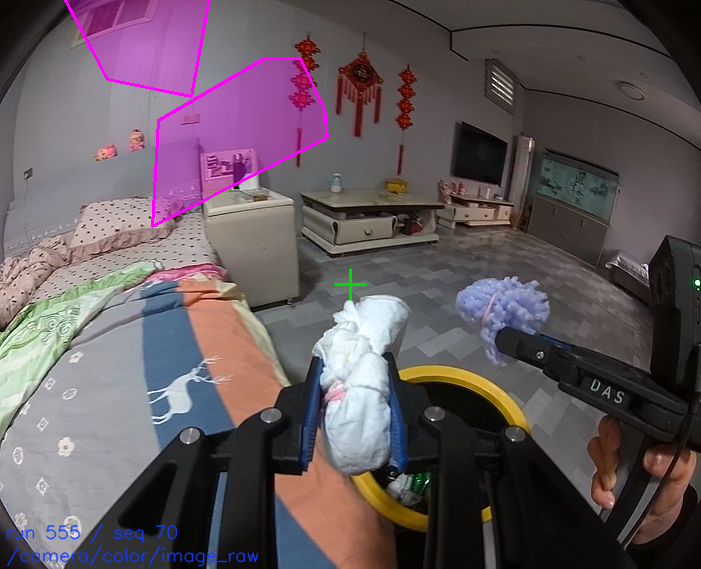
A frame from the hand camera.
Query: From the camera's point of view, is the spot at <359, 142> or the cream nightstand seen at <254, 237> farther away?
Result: The spot at <359, 142>.
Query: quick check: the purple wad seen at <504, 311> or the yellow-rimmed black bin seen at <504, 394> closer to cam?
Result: The purple wad.
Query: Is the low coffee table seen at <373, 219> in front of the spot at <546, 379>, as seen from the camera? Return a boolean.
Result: False
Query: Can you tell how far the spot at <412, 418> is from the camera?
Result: 0.08m.
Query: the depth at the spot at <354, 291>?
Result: 1.74m.
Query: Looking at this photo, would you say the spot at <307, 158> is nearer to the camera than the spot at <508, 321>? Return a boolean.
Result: False
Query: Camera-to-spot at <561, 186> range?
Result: 3.39m.
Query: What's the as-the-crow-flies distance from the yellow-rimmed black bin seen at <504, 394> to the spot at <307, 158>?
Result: 2.50m.
